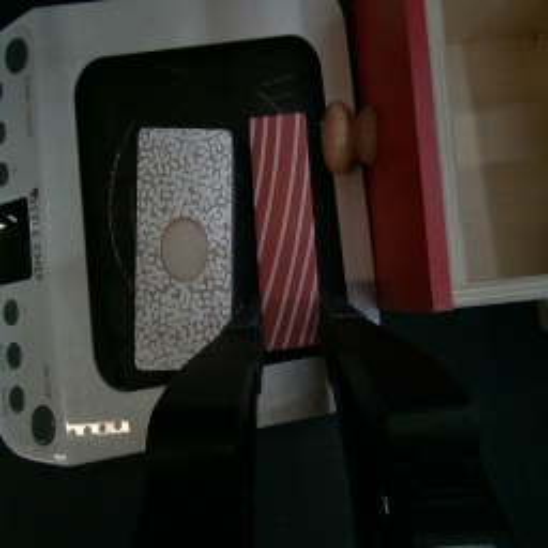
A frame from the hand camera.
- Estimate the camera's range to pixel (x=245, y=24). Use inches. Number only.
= 6.4
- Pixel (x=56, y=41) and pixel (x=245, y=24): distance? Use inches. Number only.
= 3.5
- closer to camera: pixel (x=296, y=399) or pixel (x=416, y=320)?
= pixel (x=296, y=399)
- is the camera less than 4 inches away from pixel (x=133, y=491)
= no
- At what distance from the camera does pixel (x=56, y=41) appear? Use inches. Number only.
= 6.1
